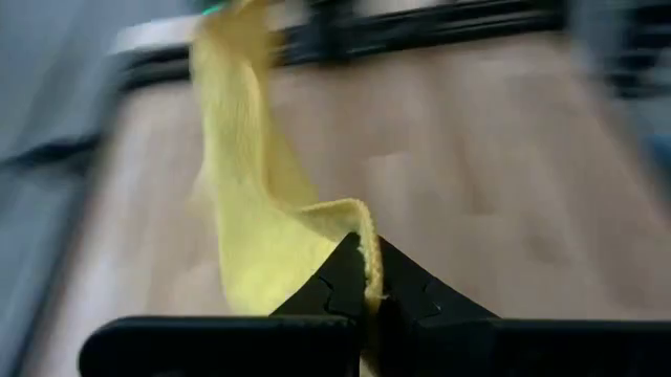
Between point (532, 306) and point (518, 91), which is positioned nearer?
point (532, 306)

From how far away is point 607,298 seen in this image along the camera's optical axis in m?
0.33

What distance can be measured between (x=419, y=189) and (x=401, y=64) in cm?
22.2

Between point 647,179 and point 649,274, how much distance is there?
115 millimetres

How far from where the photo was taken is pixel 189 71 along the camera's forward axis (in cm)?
58.0

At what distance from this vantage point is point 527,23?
519mm

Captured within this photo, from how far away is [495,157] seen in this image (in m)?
0.42

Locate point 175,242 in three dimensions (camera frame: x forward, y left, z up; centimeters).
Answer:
(42.6, 20.5, -6.4)

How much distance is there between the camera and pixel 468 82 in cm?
48.9

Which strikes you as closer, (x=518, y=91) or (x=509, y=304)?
(x=509, y=304)

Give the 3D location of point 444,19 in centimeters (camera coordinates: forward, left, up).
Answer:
(54.0, -16.9, 27.6)

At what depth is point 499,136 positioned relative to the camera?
1.435 feet

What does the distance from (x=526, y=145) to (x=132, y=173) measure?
21.34 inches

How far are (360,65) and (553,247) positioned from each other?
1.209 feet

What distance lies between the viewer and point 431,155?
0.44 metres

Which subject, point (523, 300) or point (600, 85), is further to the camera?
point (600, 85)

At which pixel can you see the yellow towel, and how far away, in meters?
(366, 243), 0.095 meters

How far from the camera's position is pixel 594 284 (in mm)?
339
